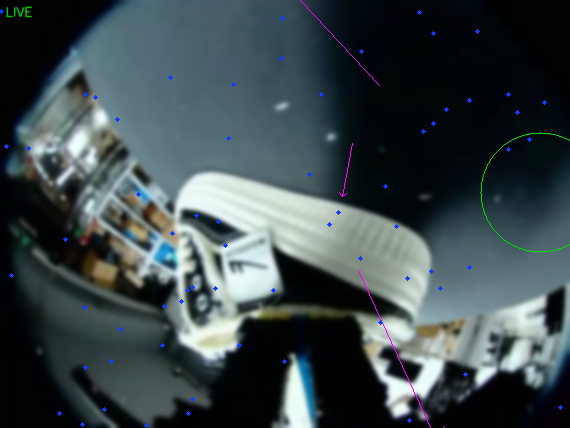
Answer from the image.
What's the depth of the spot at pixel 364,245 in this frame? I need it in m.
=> 0.083 m.
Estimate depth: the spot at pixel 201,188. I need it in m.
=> 0.142 m.
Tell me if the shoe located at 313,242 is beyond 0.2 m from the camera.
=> No.
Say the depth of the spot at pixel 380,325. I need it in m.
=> 0.073 m.
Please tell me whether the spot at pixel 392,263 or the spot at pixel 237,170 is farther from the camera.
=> The spot at pixel 237,170.
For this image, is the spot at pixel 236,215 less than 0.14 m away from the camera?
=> Yes.
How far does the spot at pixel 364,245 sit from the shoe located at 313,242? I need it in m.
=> 0.025 m.
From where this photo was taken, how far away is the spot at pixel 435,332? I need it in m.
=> 1.931 m.
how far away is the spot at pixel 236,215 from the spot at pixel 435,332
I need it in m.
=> 3.254 m.
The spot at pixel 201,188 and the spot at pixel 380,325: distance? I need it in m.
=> 0.161 m.
